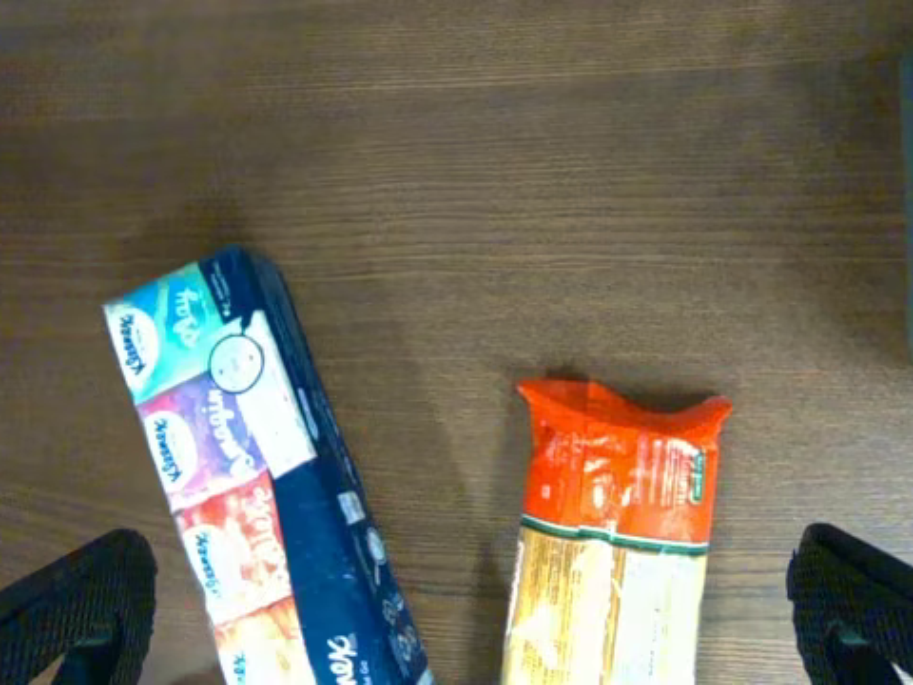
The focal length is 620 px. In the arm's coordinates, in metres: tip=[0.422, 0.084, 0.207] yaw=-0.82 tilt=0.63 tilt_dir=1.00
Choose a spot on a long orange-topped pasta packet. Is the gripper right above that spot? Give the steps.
Long orange-topped pasta packet: pixel (622, 482)
Where the gripper would land: (560, 481)
Error right in the picture: about 0.027 m
Error up in the picture: about 0.001 m
Picture right, in the arm's axes = (cos(yaw), sin(yaw)) = (cos(-0.82), sin(-0.82)) = (0.682, -0.731)
Picture up, in the arm's axes = (-sin(yaw), cos(yaw)) = (0.731, 0.682)
Move = error right * picture right + error up * picture up = 0.027 * (0.682, -0.731) + 0.001 * (0.731, 0.682) = (0.019, -0.019) m
Goal = tip + move = (0.422, 0.084) + (0.019, -0.019) = (0.441, 0.065) m
Length of the move = sqrt(0.019^2 + (-0.019)^2) = 0.027 m
Lined up (within 0.02 m)? 0.027 >= 0.02, so no
